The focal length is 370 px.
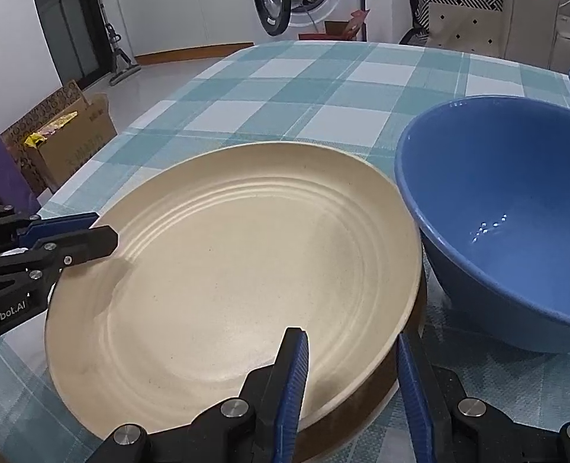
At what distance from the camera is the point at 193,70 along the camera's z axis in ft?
6.633

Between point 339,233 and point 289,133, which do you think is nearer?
point 339,233

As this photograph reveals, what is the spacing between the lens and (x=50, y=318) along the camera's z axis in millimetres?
161

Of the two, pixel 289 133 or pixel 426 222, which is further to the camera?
pixel 289 133

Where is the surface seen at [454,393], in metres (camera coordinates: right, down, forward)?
(0.040, 0.040, 0.075)

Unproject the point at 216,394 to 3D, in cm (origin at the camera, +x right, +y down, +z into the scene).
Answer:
(-3.4, 7.3, 15.3)

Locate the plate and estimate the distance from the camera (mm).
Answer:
(239, 268), 204 mm

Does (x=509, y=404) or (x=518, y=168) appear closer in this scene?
(x=509, y=404)

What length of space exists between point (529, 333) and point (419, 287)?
4.9 centimetres

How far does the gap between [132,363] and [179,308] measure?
0.136ft

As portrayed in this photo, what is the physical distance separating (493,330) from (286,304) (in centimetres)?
10.0

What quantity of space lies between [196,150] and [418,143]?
252 millimetres

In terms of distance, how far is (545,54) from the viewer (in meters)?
0.974

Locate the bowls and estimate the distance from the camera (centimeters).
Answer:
(553, 244), 18.0 centimeters

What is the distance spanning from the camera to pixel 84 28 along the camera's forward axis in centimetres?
196.6

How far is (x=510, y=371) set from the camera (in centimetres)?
15.1

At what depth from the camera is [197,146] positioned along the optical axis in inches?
14.45

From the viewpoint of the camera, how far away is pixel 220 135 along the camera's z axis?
0.375 meters

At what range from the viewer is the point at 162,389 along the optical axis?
6.21 inches
